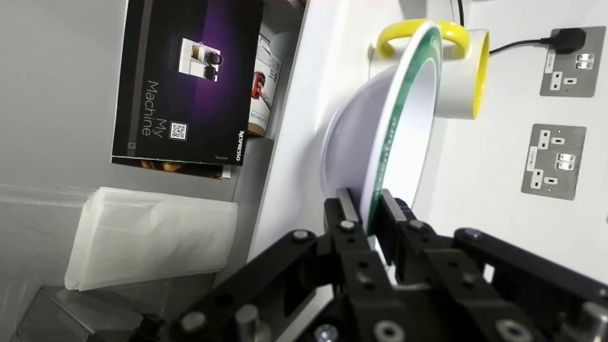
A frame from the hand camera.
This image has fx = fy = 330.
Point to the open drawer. (57,94)
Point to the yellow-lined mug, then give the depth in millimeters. (458,75), 278 millimeters
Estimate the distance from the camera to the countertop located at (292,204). approximately 254 millimeters
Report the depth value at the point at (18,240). approximately 267 millimeters
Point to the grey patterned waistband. not in this picture
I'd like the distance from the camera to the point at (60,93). approximately 275 millimeters
